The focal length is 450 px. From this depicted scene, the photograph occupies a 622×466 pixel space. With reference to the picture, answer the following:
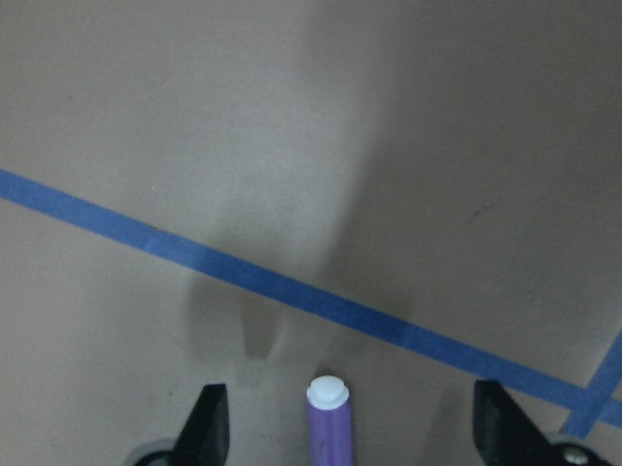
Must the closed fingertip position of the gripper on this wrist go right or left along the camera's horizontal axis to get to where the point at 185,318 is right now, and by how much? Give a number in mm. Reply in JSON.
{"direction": "left", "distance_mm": 59}

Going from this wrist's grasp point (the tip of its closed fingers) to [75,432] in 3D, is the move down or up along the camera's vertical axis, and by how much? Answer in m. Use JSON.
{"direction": "down", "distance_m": 0.021}

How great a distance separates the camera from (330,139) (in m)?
0.147

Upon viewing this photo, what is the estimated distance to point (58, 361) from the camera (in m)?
0.171

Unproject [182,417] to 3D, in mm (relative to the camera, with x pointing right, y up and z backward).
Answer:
(-51, -71, -175)

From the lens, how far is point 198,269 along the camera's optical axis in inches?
6.30

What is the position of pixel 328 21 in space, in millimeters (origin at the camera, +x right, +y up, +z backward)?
(4, 66, -139)

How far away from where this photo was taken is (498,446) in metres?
0.128

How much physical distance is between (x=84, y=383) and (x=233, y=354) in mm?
60

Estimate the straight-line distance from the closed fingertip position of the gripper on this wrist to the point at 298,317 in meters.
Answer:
0.033

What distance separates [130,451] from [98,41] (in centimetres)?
15.3

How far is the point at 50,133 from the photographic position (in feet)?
0.493

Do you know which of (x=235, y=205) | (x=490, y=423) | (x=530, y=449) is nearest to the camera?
(x=530, y=449)

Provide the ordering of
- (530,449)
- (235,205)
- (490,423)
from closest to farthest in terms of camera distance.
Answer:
(530,449) → (490,423) → (235,205)

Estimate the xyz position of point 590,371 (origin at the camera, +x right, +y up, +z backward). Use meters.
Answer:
(0.101, -0.050, -0.164)

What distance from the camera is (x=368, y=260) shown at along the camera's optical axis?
0.157 meters

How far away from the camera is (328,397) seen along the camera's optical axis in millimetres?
158

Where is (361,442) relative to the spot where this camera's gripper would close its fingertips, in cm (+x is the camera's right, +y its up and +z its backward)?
(0.6, -2.3, -1.5)

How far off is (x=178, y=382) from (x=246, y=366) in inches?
1.07

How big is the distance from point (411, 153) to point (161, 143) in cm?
8.2

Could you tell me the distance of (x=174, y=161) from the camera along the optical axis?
0.495 feet

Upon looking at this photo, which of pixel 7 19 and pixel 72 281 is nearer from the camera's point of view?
pixel 7 19

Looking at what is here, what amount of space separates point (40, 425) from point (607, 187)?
227 mm

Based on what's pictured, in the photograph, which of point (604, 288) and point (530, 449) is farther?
point (604, 288)

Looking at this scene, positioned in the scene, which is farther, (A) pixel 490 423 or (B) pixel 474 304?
(B) pixel 474 304

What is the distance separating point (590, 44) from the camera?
13.7cm

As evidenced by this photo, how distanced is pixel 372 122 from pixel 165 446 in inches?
5.78
